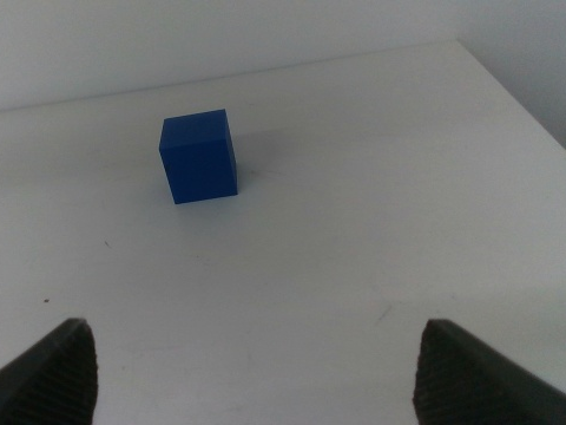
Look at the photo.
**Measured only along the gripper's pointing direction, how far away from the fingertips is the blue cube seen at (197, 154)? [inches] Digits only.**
11.3

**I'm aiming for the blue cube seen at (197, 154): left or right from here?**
left

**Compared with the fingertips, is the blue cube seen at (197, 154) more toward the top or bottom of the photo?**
top

